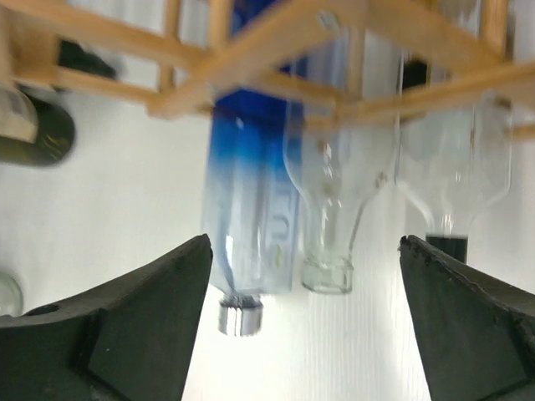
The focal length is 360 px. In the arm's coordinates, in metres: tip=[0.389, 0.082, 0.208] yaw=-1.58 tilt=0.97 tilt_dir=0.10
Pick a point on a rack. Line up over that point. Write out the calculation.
Rack: at (11, 31)
Going straight down, the gripper lands at: (340, 233)
Gap right in the image ≈ -0.133 m
Gap up in the image ≈ 0.095 m
Image right, in the arm's axes = (cos(yaw), sin(yaw)) = (cos(-1.58), sin(-1.58)) = (-0.009, -1.000)
Image up, in the arm's axes = (-sin(yaw), cos(yaw)) = (1.000, -0.009)
Move = gap right × image right + gap up × image up = -0.133 × (-0.009, -1.000) + 0.095 × (1.000, -0.009) = (0.096, 0.132) m
New position = tip + move = (0.389, 0.082) + (0.096, 0.132) = (0.485, 0.214) m
Distance to move = √(0.096² + 0.132²) = 0.163 m
Lined up before the move (within 0.02 m)? 0.163 ≥ 0.02, so no
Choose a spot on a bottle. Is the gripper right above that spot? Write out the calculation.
Bottle: at (249, 219)
Going straight down, the gripper lands at: (340, 233)
Gap right in the image ≈ -0.071 m
Gap up in the image ≈ 0.012 m
Image right, in the arm's axes = (cos(yaw), sin(yaw)) = (cos(-1.58), sin(-1.58)) = (-0.009, -1.000)
Image up, in the arm's axes = (-sin(yaw), cos(yaw)) = (1.000, -0.009)
Move = gap right × image right + gap up × image up = -0.071 × (-0.009, -1.000) + 0.012 × (1.000, -0.009) = (0.013, 0.071) m
New position = tip + move = (0.389, 0.082) + (0.013, 0.071) = (0.402, 0.153) m
Distance to move = √(0.013² + 0.071²) = 0.072 m
Lined up (within 0.02 m)? 0.072 ≥ 0.02, so no
